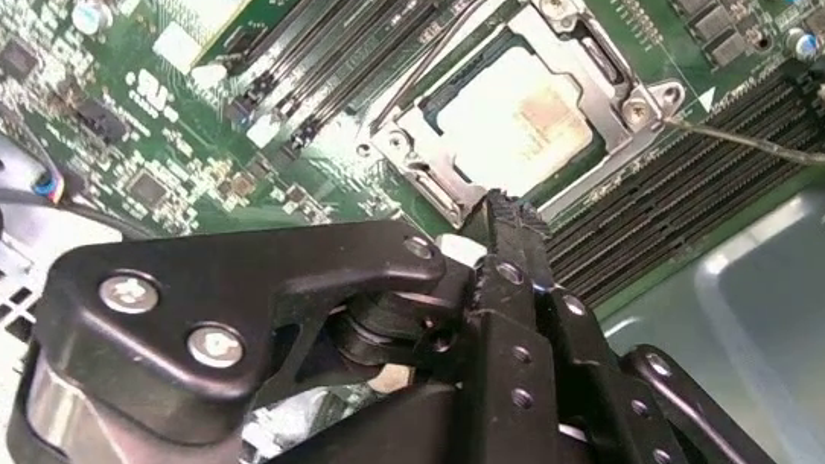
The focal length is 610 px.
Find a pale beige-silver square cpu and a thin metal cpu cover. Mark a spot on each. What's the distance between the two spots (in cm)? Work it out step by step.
Pale beige-silver square cpu: at (510, 119), depth ≈ 20.4 cm
Thin metal cpu cover: at (434, 166), depth ≈ 21.4 cm
Offset across the image ≈ 3.0 cm
Depth offset = 21.4 - 20.4 = 1.0 cm
Distance = √(offset across the image² + depth offset²) = √(3.0² + 1.0²) = 3.2 cm
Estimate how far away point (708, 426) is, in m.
0.105
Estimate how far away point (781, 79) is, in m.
0.199
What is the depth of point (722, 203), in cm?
22.4
